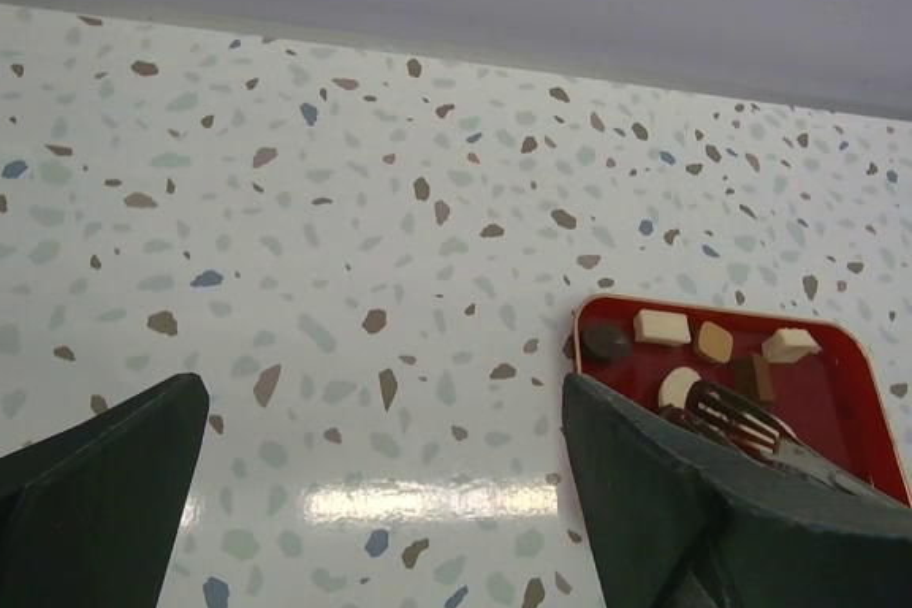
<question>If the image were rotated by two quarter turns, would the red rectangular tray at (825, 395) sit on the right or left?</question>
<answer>Left.</answer>
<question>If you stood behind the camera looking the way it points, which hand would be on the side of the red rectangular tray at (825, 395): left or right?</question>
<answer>Right.</answer>
